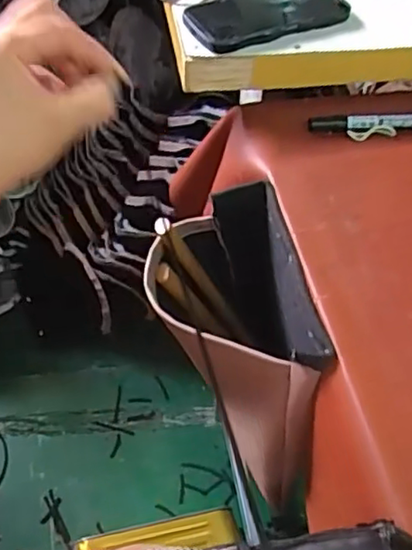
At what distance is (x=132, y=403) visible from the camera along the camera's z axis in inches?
47.23

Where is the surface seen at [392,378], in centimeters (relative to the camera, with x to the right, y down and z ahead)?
(14.1, 8.0, 46.1)

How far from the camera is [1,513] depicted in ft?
3.414

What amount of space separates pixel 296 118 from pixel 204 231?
164mm

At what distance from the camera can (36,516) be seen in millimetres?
1041

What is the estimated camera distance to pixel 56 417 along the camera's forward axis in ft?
3.856

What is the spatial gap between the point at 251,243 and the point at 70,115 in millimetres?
308

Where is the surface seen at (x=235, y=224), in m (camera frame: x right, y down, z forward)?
(0.028, -0.047, 0.623)

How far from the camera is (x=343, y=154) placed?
64.2 cm

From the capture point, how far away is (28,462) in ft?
3.634

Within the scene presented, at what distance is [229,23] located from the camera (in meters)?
0.694

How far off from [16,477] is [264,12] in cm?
86.6

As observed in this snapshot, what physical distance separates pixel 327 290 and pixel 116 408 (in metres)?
0.782

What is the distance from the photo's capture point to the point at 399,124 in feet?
2.272

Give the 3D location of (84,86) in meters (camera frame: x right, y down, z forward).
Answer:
(-0.069, -0.104, 0.361)

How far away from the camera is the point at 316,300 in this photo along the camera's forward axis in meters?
0.501
